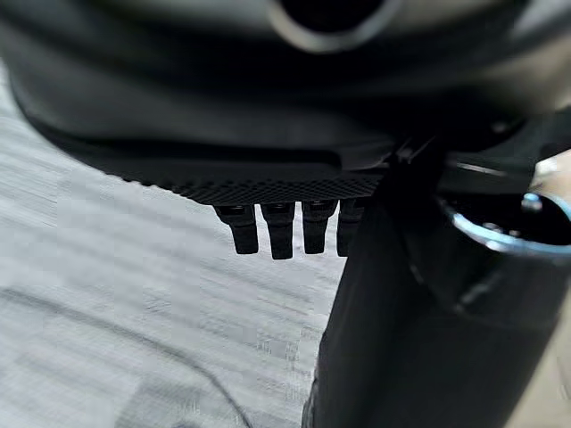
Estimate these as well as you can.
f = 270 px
Query: Taking pixel (124, 35) as the reference, how far behind it is pixel (375, 184) in depth? (Unit: centimetres)
Result: 2.5 cm
Query: What's the range from the camera to pixel (171, 282)? (Unit: centimetres)
Result: 62.7 cm
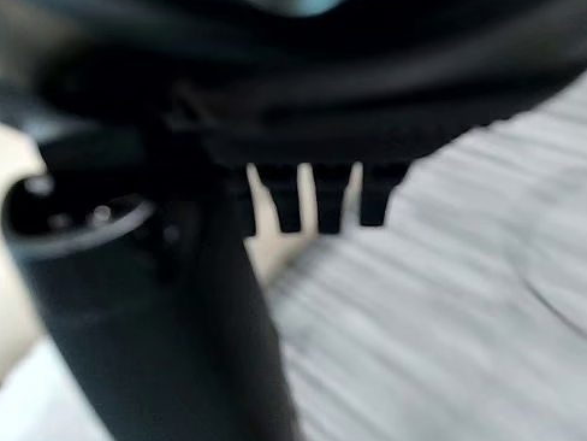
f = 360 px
Query: What's the range from the camera to pixel (242, 237)? (Unit: centimetres)
Result: 6.6 cm
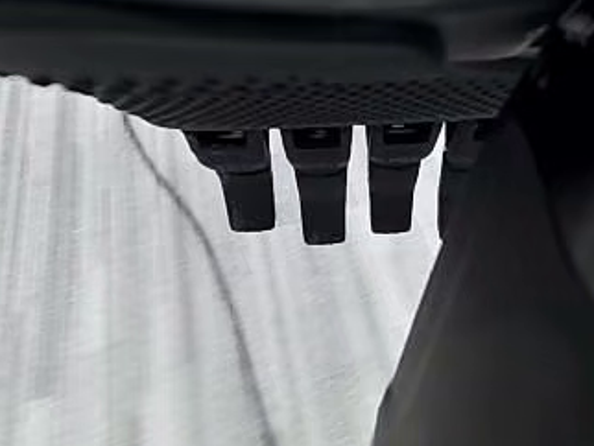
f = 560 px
Query: What's the range from the camera to pixel (102, 220)? (Unit: centimetres)
Result: 76.9 cm
